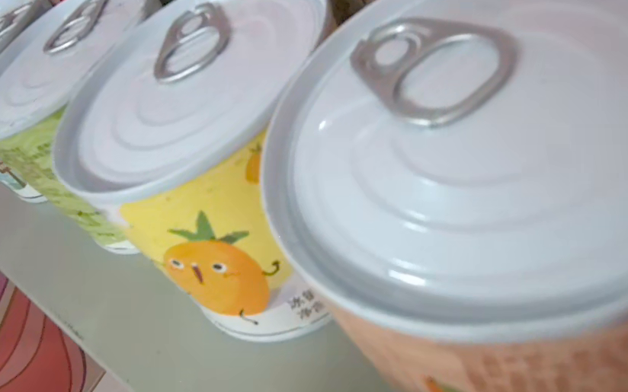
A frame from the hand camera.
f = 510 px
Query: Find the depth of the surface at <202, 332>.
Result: Somewhere near 15.6 cm.
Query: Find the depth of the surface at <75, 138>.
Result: Somewhere near 13.0 cm.
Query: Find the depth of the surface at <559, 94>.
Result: Somewhere near 7.1 cm.
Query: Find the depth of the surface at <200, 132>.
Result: Somewhere near 10.9 cm.
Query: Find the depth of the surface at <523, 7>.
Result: Somewhere near 8.4 cm.
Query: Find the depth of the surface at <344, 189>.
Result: Somewhere near 7.9 cm.
